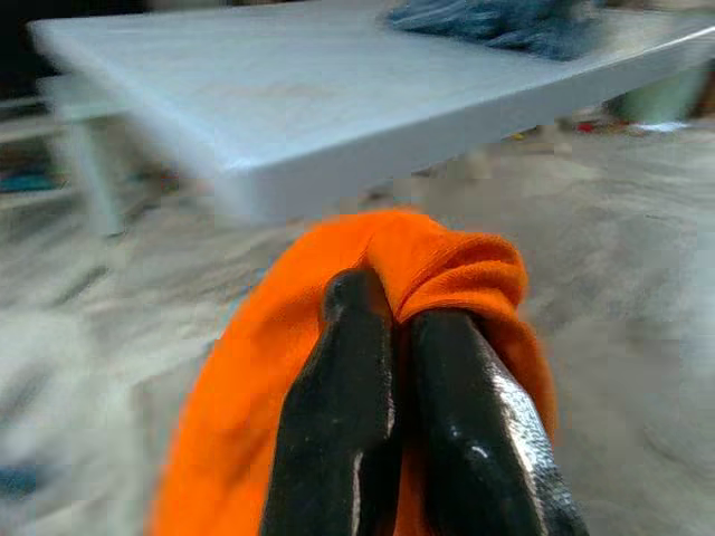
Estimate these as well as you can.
- distance camera to pixel (x=534, y=379): 7.8 cm
- measured depth of pixel (x=444, y=236): 8.0 cm
- Distance (pixel (x=495, y=248), pixel (x=534, y=379)): 2.3 cm
- pixel (x=292, y=105) z-depth: 38.3 cm
